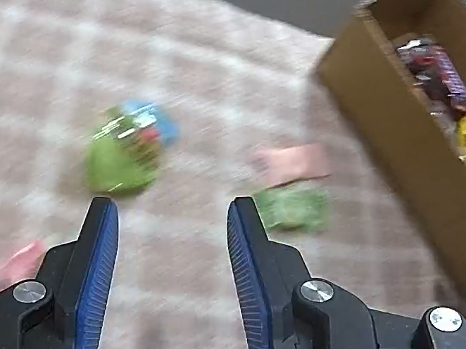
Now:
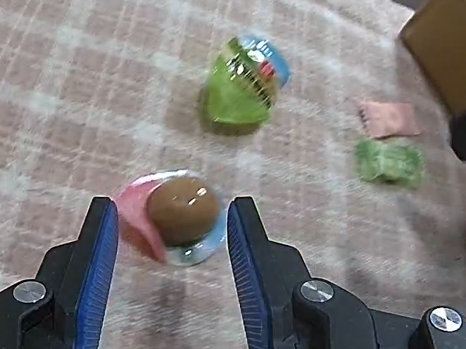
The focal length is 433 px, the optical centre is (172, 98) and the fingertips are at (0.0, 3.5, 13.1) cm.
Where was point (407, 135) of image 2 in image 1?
[313, 178]
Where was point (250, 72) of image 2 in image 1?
[134, 136]
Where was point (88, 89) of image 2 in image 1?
out of view
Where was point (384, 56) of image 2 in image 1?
[293, 96]
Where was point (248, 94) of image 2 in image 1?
[131, 159]
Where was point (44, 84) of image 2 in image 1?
out of view
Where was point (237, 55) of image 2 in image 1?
[120, 121]
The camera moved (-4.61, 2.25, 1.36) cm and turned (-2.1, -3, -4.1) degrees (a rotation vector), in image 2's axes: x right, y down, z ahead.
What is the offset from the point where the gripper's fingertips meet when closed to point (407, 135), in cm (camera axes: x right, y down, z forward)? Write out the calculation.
Same point in image 1: (313, 178)
Lens distortion: too large to triangulate
Depth ≈ 23.3 cm
Right of the camera ≈ 14.2 cm
Down from the camera ≈ 2.2 cm
From the fingertips = (right, down, depth) − fingertips = (14.2, 2.2, 23.3) − (0.0, 3.5, 13.1) = (14.2, -1.3, 10.2) cm
Is that point where the fingertips would close? no
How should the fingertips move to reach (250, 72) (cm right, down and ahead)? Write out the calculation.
Same point in image 1: (134, 136)
Lens distortion: small
Without the rotation = (134, 136) rotated by (2.1, 3, 4.1) degrees = (155, 118)
Shift in x = 155 − 250 = -95 px
Pixels from centre = 155 − 172 = -17 px
Depth = (focal length × move right − pixels from centre × move ahead) / shift = (433 × (-4.61) − (-17) × 1.36) / (-95) = (-1996.13 − (-23.12)) / (-95) = -1973.01 / (-95) = 20.8 cm
Right of the camera = (x − centre x) × depth / focal length = (250 − 172) × 20.8 / 433 = 3.7 cm
Down from the camera = (y − centre y) × depth / focal length = (72 − 98) × 20.8 / 433 = -1.2 cm
From the fingertips = (right, down, depth) − fingertips = (3.7, -1.2, 20.8) − (0.0, 3.5, 13.1) = (3.7, -4.7, 7.7) cm
Is that point where the fingertips would close? no
